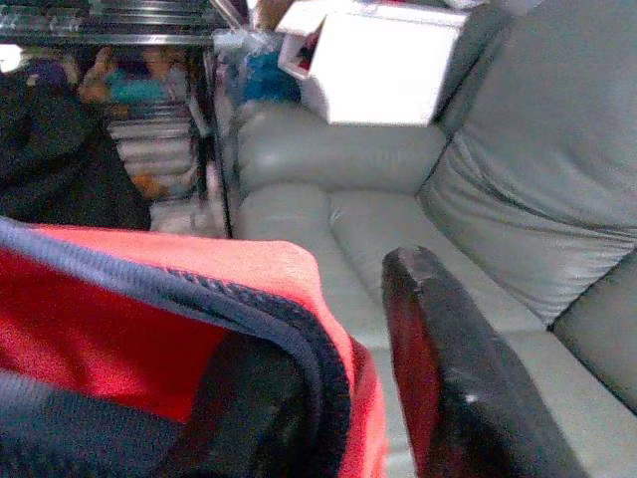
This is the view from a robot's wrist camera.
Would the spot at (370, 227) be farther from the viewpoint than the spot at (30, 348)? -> yes
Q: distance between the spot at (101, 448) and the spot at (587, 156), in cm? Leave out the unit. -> 78.4
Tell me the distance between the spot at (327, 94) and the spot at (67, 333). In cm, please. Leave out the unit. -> 92.0
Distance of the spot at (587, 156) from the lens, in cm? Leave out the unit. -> 66.5
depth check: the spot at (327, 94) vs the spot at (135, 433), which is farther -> spot at (327, 94)
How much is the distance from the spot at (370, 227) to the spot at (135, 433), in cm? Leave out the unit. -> 78.4
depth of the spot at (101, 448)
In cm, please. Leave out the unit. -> 8.3
